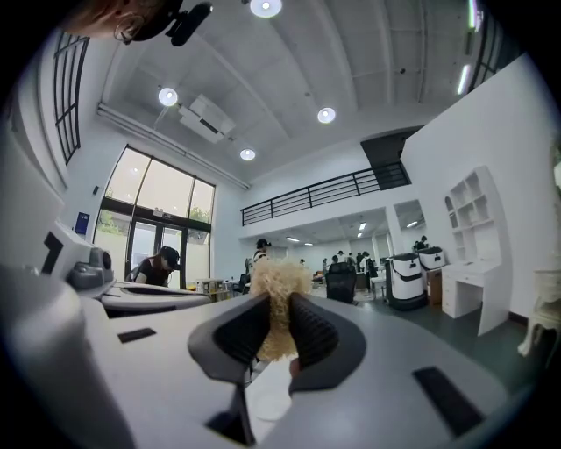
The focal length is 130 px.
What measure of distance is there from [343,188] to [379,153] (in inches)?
70.66

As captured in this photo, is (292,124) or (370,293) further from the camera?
(292,124)

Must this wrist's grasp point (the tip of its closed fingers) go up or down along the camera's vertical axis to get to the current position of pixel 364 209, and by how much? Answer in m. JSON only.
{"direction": "up", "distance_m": 0.548}

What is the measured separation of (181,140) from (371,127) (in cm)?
620.4

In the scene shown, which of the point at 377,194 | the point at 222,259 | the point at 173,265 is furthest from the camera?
the point at 222,259

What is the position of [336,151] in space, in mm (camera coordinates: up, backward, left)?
(2623, -3987, -1852)

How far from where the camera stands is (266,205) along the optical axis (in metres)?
4.943

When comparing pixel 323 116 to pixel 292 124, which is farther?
pixel 292 124

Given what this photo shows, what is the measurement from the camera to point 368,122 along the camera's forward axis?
332.3 cm

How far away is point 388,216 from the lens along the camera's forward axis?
2817 millimetres

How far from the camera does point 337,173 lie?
3.841 metres

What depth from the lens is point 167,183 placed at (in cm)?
322.2

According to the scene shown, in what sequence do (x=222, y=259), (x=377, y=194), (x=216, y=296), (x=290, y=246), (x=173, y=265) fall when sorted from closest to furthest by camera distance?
1. (x=173, y=265)
2. (x=216, y=296)
3. (x=377, y=194)
4. (x=222, y=259)
5. (x=290, y=246)

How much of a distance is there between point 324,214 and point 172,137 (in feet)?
17.196

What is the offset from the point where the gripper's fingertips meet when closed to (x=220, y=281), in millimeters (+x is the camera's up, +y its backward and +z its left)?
(-1221, -2770, 1465)

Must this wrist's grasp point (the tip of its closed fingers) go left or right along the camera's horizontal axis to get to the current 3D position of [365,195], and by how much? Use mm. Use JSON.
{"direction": "right", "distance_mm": 2282}

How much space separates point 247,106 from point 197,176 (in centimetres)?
293.0

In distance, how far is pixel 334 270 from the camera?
1.939 meters

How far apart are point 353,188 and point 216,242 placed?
468.8 cm

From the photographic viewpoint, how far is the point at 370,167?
339.1cm

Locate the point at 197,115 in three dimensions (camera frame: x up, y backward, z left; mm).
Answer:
(2929, -2475, 2196)

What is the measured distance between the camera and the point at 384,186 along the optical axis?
10.379 ft

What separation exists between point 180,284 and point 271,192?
14.244ft

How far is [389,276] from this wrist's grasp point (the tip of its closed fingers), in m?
3.089

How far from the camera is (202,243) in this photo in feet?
13.403

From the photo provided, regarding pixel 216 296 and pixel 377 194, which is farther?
pixel 377 194

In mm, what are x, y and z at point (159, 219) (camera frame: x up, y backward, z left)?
(226, -2913, 3397)
